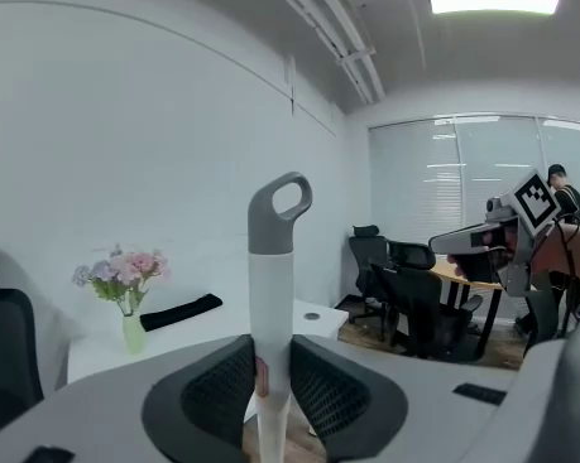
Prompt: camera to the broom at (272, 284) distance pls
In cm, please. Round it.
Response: 9 centimeters

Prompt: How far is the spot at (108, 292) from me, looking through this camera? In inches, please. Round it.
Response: 14 inches

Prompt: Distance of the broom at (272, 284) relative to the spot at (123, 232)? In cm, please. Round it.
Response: 75 centimeters

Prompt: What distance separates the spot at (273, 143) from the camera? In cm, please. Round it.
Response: 124 centimeters

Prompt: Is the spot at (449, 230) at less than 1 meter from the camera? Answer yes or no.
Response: No

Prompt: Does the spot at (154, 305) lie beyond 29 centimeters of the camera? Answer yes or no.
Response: Yes

